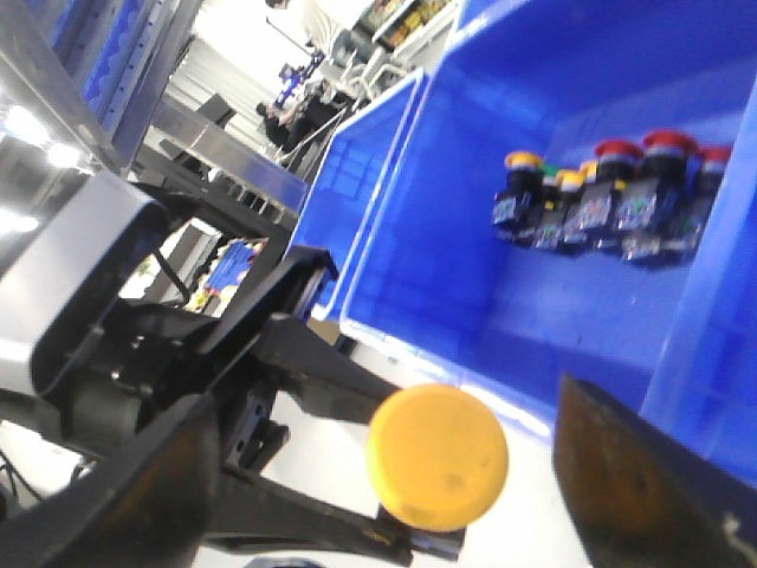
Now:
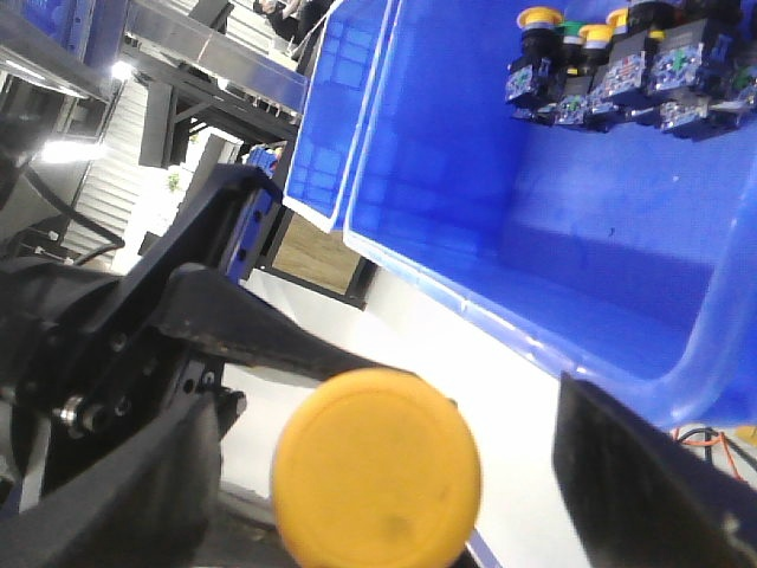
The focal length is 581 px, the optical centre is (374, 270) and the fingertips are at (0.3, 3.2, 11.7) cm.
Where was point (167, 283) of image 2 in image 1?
[264, 323]
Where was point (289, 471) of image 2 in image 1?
[380, 443]
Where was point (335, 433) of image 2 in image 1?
[411, 418]
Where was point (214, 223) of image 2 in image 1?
[290, 287]
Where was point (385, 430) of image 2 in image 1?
[445, 419]
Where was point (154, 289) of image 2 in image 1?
[246, 330]
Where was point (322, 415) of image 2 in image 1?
[403, 409]
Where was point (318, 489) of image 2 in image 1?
[399, 453]
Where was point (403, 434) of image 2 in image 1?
[458, 423]
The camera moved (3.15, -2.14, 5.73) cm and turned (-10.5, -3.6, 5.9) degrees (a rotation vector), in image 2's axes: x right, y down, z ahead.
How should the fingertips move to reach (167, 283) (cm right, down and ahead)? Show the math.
Same point in image 1: (264, 323)
Lens distortion: small
Corrected for the turn = (264, 323) rotated by (10.5, 3.6, -5.9) degrees = (302, 225)
Shift in x = 302 - 167 = 135 px
Pixels from centre = 302 - 374 = -72 px
Depth = (focal length · move right - pixels from centre · move ahead) / shift = (581 · 3.15 - (-72) · 5.73) / 135 = (1830.15 - (-412.56)) / 135 = 2242.71 / 135 = 16.6 cm
Right of the camera = (x - centre x) · depth / focal length = (167 - 374) · 16.6 / 581 = -5.9 cm
Down from the camera = (y - centre y) · depth / focal length = (283 - 270) · 16.6 / 581 = 0.4 cm
From the fingertips = (right, down, depth) - fingertips = (-5.9, 0.4, 16.6) - (0.3, 3.2, 11.7) = (-6.2, -2.8, 4.9) cm
Between the fingers? no
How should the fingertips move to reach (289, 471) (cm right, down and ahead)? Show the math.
Same point in image 1: (380, 443)
Lens distortion: small
Corrected for the turn = (380, 443) rotated by (10.5, 3.6, -5.9) degrees = (428, 329)
Shift in y = 329 - 471 = -142 px
Pixels from centre = 329 - 270 = 59 px
Depth = (focal length · move down - pixels from centre · move ahead) / shift = (581 · (-2.14) - 59 · 5.73) / (-142) = (-1243.34 - 338.07) / (-142) = -1581.41 / (-142) = 11.1 cm
Right of the camera = (x - centre x) · depth / focal length = (289 - 374) · 11.1 / 581 = -1.6 cm
Down from the camera = (y - centre y) · depth / focal length = (471 - 270) · 11.1 / 581 = 3.8 cm
From the fingertips = (right, down, depth) - fingertips = (-1.6, 3.8, 11.1) - (0.3, 3.2, 11.7) = (-1.9, 0.6, -0.6) cm
Between the fingers? yes
